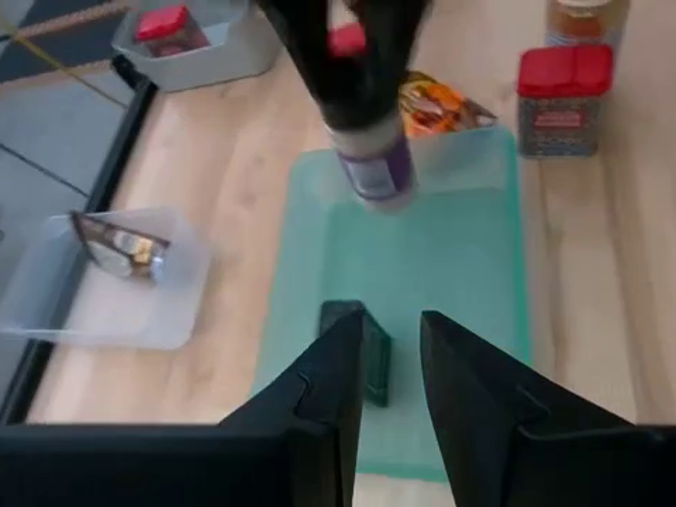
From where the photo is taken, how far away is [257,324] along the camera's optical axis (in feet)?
1.375

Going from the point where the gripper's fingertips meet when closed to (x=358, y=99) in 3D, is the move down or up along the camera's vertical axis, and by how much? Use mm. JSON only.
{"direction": "up", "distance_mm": 102}

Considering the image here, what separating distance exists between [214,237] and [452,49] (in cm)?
32.8

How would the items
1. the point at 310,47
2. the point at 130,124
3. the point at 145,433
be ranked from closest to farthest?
the point at 145,433, the point at 310,47, the point at 130,124

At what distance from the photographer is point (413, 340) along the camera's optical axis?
1.191 ft

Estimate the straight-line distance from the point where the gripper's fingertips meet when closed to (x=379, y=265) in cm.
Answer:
29.7

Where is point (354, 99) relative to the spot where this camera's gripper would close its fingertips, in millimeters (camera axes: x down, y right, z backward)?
(-102, -3, -133)

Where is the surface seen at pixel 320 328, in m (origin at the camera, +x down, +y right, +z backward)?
(0.049, -0.011, -0.300)

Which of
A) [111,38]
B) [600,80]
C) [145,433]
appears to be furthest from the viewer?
[111,38]

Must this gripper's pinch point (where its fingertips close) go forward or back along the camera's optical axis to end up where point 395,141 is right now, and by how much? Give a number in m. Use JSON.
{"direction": "forward", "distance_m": 0.169}

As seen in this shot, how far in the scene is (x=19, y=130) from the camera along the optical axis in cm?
248.4

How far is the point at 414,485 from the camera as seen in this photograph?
0.316m

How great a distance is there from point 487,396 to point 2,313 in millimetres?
508

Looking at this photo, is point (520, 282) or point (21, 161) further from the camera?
point (21, 161)

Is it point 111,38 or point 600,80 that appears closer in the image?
point 600,80

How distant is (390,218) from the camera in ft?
1.387

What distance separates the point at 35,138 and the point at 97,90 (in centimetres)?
44.1

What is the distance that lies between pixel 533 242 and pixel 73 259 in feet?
1.540

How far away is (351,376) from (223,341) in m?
0.367

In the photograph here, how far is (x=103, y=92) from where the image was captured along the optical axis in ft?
7.472

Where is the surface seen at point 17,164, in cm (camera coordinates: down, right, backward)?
(-45.4, -162.6, -232.9)

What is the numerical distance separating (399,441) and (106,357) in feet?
1.010

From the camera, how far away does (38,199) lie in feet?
6.988

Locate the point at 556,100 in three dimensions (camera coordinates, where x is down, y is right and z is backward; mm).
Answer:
(-115, 165, -340)

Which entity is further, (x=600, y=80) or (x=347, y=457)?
(x=600, y=80)

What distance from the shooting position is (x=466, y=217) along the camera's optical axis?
0.398m

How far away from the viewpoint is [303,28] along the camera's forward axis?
23.8cm
